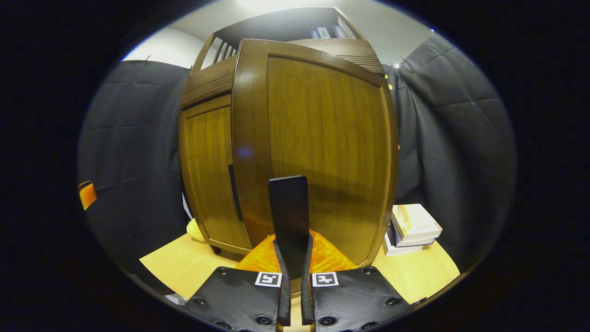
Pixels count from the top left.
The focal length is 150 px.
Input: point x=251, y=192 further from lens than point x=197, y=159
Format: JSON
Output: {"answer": false}
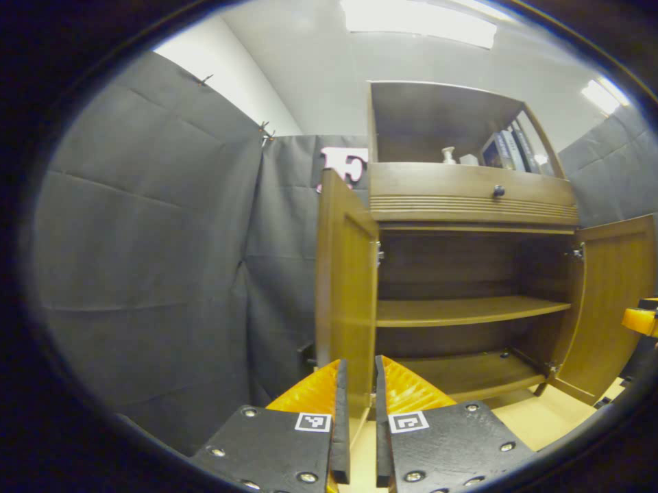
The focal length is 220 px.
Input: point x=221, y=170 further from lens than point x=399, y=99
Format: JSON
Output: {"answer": true}
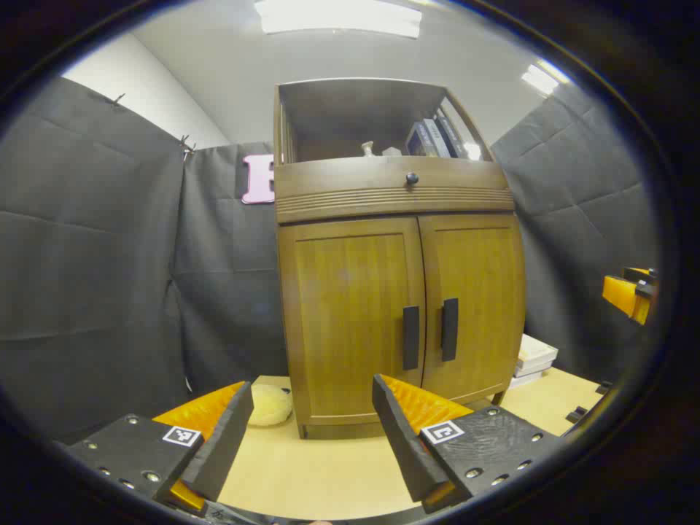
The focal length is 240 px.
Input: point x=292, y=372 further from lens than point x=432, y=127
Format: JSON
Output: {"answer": false}
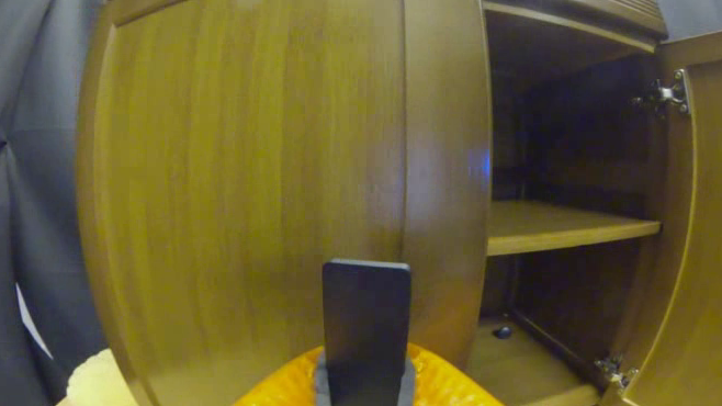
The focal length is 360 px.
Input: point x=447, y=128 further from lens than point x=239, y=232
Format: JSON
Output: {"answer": false}
